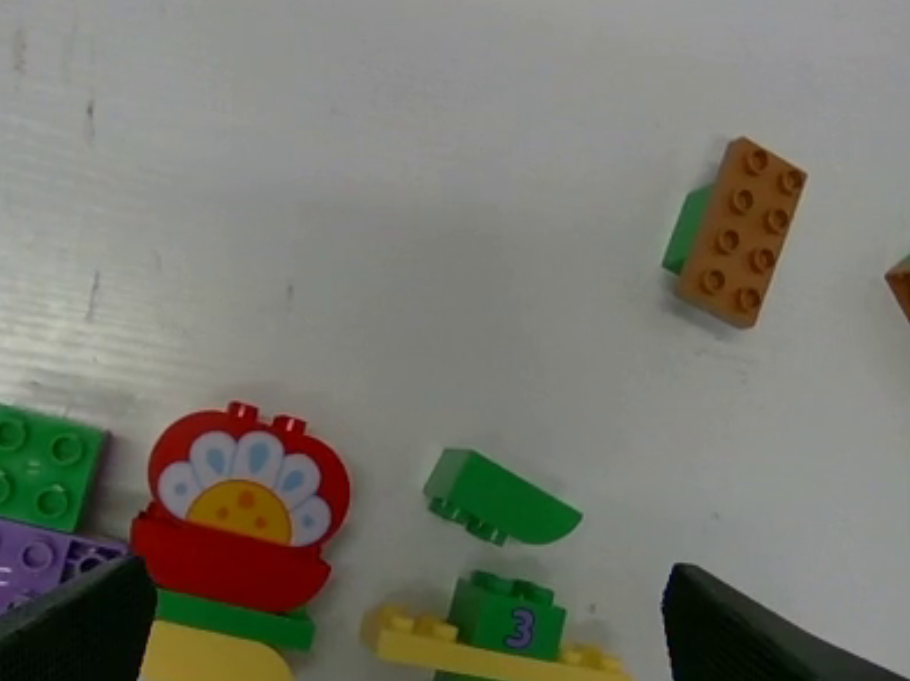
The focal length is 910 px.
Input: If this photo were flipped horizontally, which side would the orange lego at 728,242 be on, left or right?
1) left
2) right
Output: 1)
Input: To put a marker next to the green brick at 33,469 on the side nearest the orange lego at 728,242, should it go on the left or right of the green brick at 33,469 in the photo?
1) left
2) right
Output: 2)
